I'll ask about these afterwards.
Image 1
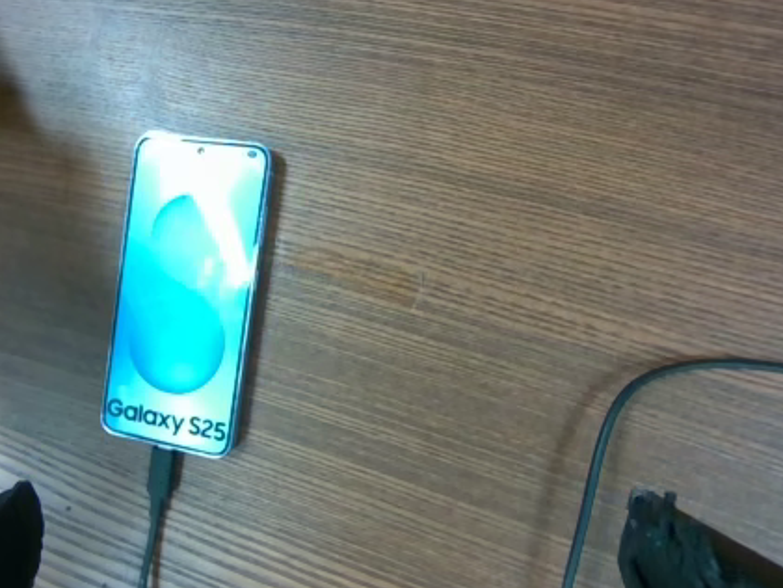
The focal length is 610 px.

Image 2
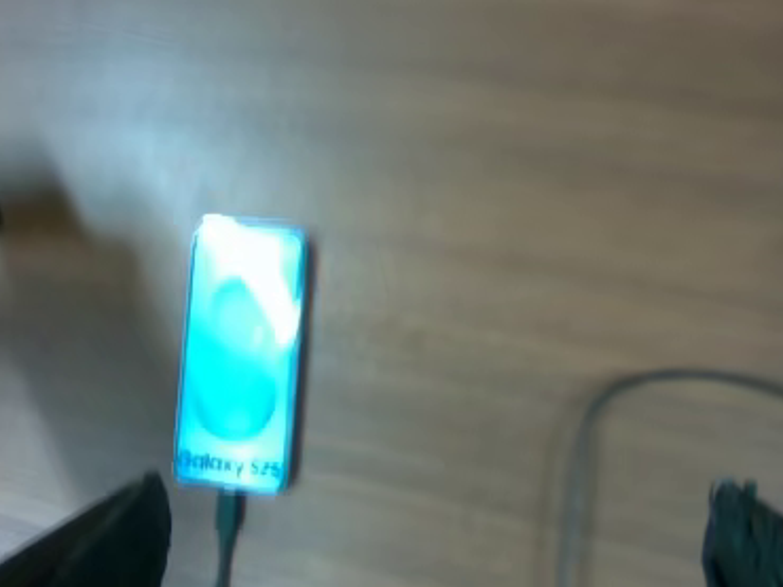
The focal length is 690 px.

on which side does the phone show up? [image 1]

left

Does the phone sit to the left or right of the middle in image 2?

left

